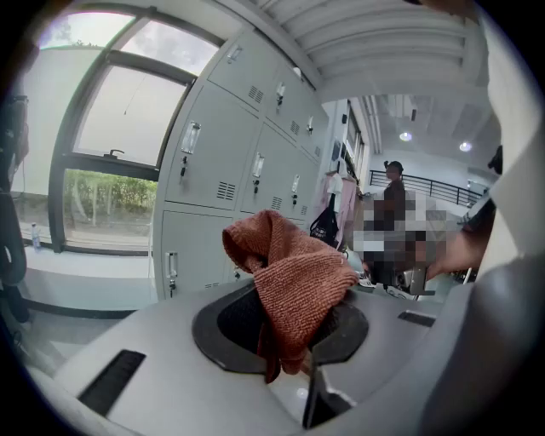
I want to know how far the spot at pixel column 311, row 159 is from the camera. Answer in inches. Answer in a sentence.
Answer: Its depth is about 31.6 inches.
Is the spot at pixel column 296, row 266 set back farther from the camera than the spot at pixel column 217, row 198? Yes or no?
Answer: no
I need to know: is the spot at pixel column 376, row 187 over 160 inches from the camera? Yes or no?
Answer: yes
Say which is nearer to the lens: the rust-red cloth at column 289, row 276 or the spot at pixel column 263, row 153. Answer in a sentence.
Answer: That would be the rust-red cloth at column 289, row 276.
From this vantage point, how far off is the spot at pixel column 361, row 294? Answer in inches. Tell me briefly.
Answer: About 2.6 inches from the camera.
